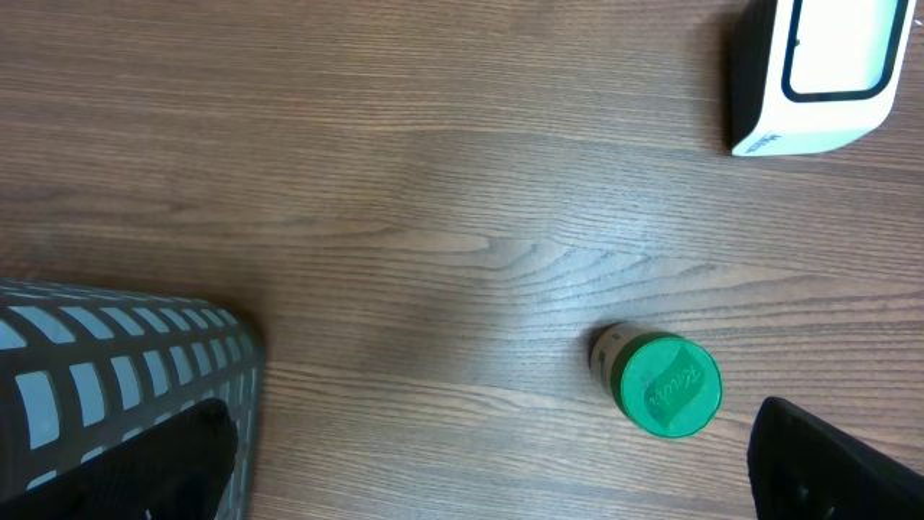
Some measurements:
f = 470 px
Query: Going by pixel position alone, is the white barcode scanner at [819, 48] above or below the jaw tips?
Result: In the 2D image, the white barcode scanner at [819, 48] is above the jaw tips.
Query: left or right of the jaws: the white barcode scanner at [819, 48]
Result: I'm going with right.
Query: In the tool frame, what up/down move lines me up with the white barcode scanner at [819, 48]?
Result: The gripper should go 6.4 centimetres up.
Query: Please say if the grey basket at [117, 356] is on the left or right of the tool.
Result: Looks like left.
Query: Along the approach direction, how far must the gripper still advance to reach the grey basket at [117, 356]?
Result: 9.1 centimetres more.
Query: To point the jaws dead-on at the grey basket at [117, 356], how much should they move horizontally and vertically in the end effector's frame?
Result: Move the gripper 14.9 centimetres left and 5.3 centimetres down.
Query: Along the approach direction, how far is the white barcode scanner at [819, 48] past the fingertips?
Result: About 27.0 centimetres.
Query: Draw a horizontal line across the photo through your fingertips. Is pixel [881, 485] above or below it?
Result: In the photo, pixel [881, 485] is below the fingertips.
